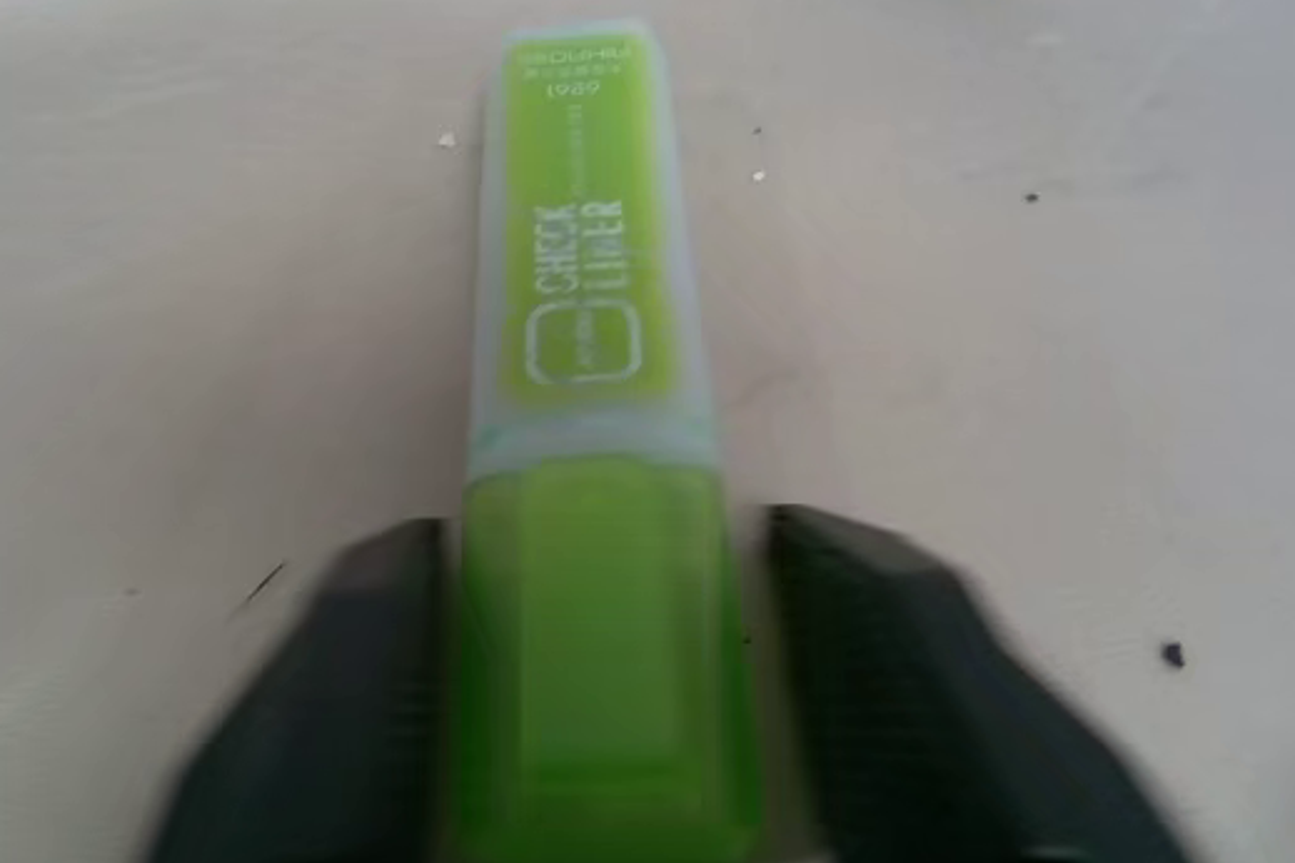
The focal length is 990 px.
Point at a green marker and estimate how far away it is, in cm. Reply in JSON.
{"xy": [605, 687], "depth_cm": 7.8}
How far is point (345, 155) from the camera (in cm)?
15.1
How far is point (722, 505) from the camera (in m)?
0.089
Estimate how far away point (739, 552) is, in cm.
11.0
